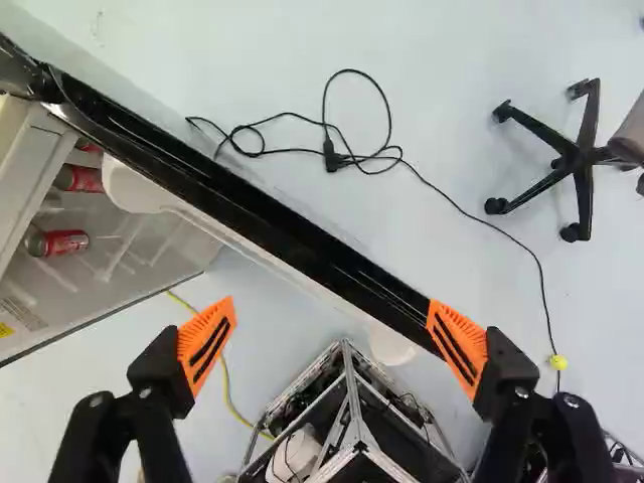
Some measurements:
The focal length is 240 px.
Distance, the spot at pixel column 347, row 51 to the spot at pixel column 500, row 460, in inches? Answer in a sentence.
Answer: The distance of the spot at pixel column 347, row 51 from the spot at pixel column 500, row 460 is about 47 in.
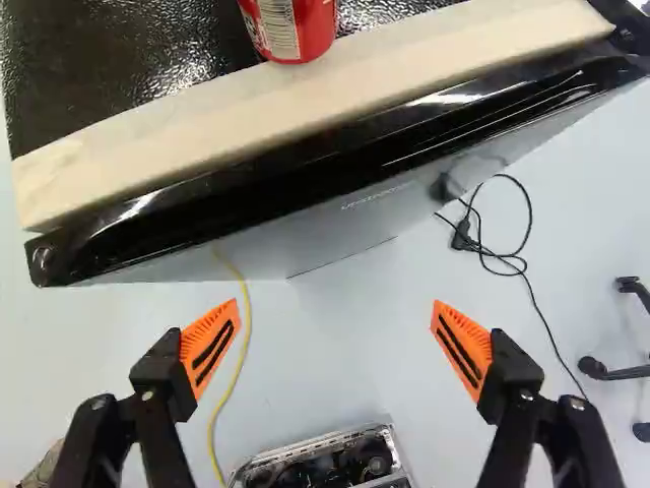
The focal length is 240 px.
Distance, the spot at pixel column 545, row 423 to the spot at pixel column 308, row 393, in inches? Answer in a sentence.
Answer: The distance of the spot at pixel column 545, row 423 from the spot at pixel column 308, row 393 is about 36 in.
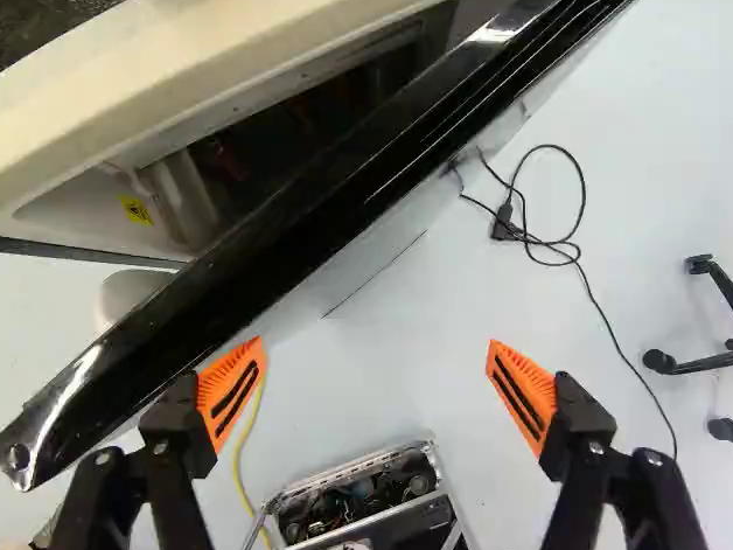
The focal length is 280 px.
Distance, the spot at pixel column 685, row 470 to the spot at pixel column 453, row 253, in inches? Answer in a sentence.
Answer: The distance of the spot at pixel column 685, row 470 from the spot at pixel column 453, row 253 is about 45 in.
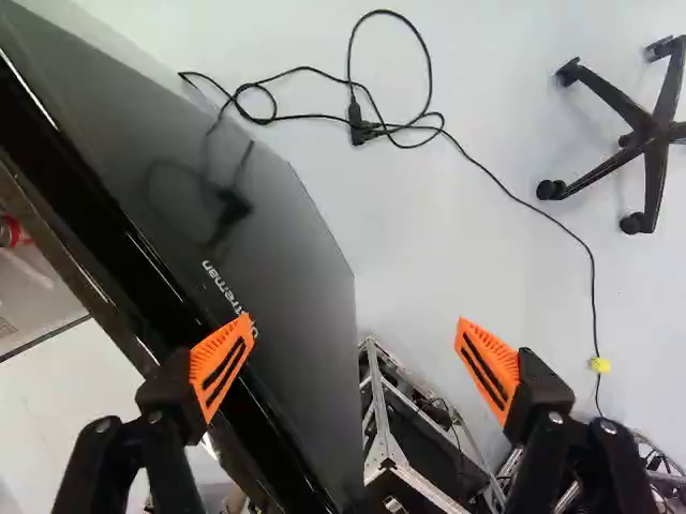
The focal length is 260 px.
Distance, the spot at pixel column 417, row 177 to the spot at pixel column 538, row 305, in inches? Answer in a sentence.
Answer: The distance of the spot at pixel column 417, row 177 from the spot at pixel column 538, row 305 is about 28 in.
